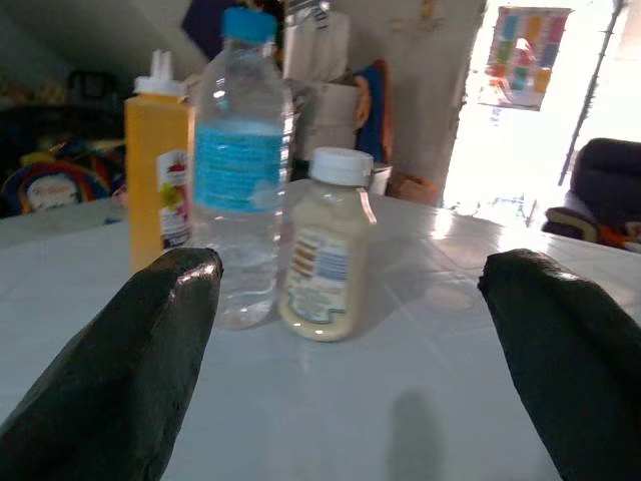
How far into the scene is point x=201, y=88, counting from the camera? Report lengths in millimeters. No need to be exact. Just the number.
246
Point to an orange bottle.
x=158, y=158
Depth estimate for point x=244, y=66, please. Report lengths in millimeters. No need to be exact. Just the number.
241
